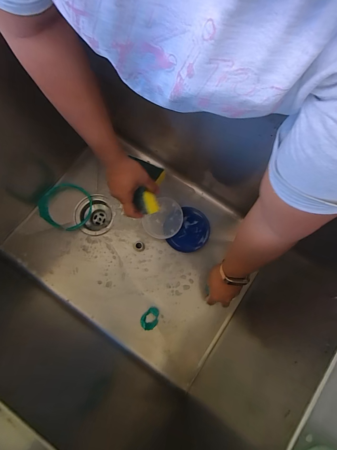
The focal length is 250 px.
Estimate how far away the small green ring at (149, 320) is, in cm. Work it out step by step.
Opposite edges: (149, 307), (149, 330)
Physical size ≈ 5.8 cm
Size in pixels = 330 - 307 = 23 px
Distance from the camera = focal length × physical size / size in pixels = 250 × 5.8 / 23 = 63.0 cm
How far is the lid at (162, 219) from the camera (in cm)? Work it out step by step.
Opposite edges: (176, 202), (150, 236)
Physical size ≈ 11.5 cm
Size in pixels = √((176 - 150)² + (236 - 202)²) = 43 px
Distance from the camera = focal length × physical size / size in pixels = 250 × 11.5 / 43 = 66.9 cm
